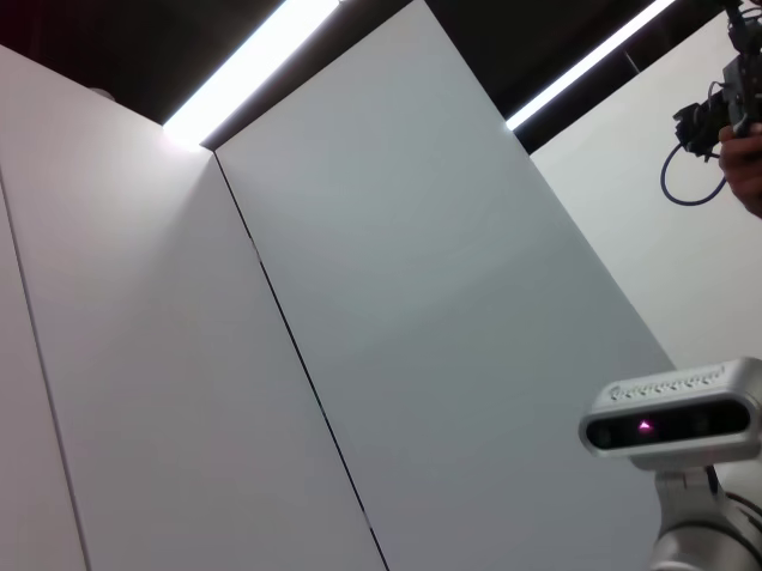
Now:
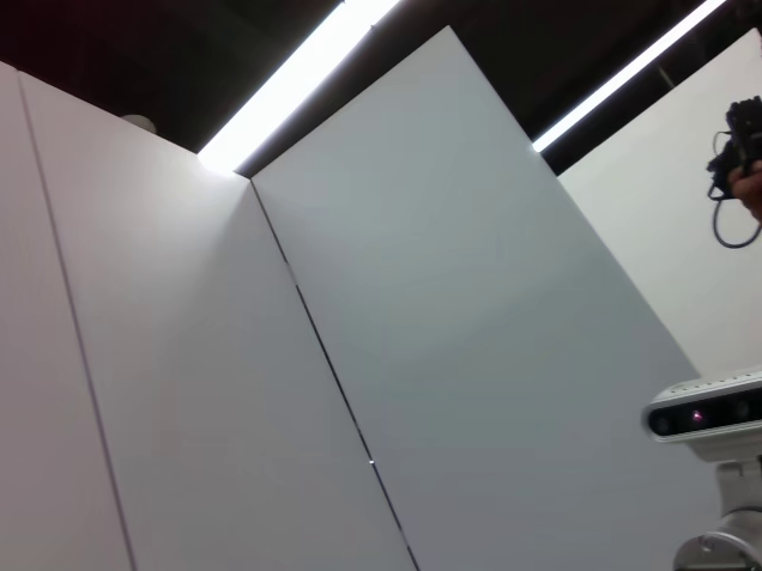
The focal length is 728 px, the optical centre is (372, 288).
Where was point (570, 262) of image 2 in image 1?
[540, 244]
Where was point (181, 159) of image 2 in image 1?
[143, 132]
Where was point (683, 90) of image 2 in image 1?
[649, 74]
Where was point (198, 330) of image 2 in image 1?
[158, 309]
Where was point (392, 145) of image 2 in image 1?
[361, 121]
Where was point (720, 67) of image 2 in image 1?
[687, 52]
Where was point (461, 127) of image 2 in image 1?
[432, 104]
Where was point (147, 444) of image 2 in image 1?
[103, 427]
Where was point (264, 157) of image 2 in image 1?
[230, 129]
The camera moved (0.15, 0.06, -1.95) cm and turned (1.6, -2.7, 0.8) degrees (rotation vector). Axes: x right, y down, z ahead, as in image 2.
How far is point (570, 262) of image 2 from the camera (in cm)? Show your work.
Same point in image 1: (540, 244)
Lens distortion: small
Corrected for the turn = (540, 244) rotated by (-1.6, 2.7, -0.8) degrees = (576, 261)
Shift in x = 576 - 570 = 6 px, too small to triangulate
Estimated depth ≈ 93.0 cm
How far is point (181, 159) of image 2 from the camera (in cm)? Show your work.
Same point in image 1: (143, 132)
Lens distortion: small
Corrected for the turn = (143, 132) rotated by (-1.6, 2.7, -0.8) degrees = (179, 158)
Shift in x = 179 - 181 = -2 px, too small to triangulate
Estimated depth ≈ 109.3 cm
